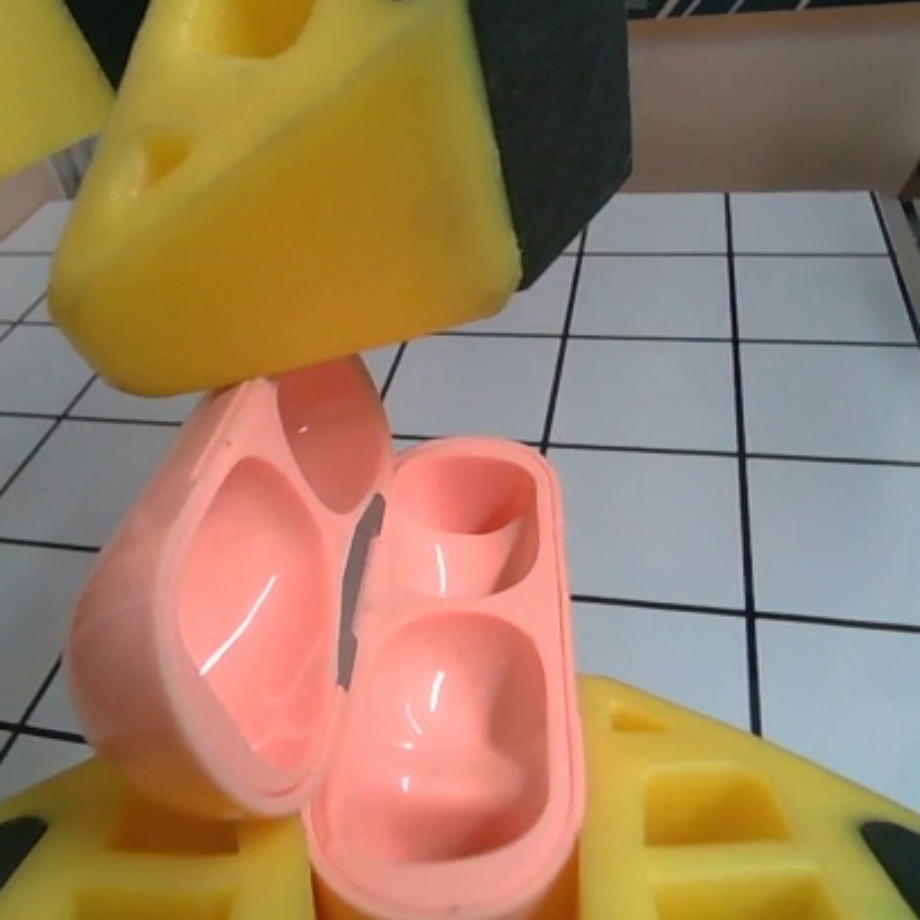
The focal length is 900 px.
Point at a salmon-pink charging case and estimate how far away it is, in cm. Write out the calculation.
Location: (320, 631)
Opposite edges: (136, 507), (580, 757)
Size in the image = sqrt((580 - 136)^2 + (757 - 507)^2) = 510 px
Physical size ≈ 3.7 cm
Distance = focal length * physical size / size in the image = 900 * 3.7 / 510 = 6.5 cm
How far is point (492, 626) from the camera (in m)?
0.074
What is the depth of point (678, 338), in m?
0.538
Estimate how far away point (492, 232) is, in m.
0.079
